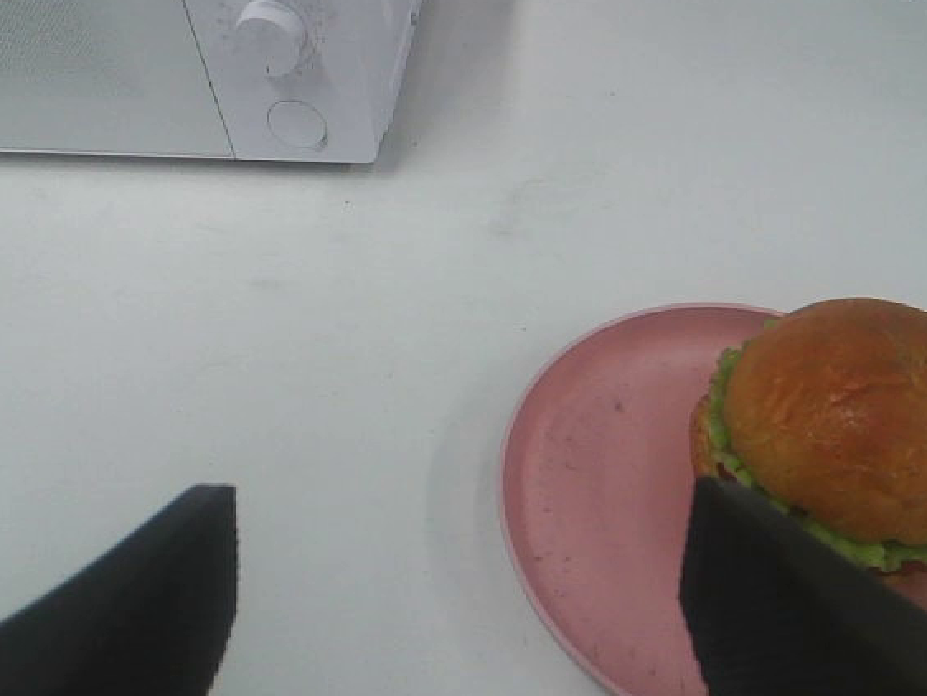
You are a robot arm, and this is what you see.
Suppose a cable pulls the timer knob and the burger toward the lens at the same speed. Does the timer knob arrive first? no
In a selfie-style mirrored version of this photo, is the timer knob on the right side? yes
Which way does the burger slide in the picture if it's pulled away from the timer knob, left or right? right
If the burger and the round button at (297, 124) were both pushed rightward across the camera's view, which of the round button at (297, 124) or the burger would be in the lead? the burger
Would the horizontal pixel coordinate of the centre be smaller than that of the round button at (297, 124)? no
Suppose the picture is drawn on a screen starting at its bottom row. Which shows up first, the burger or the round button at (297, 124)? the burger
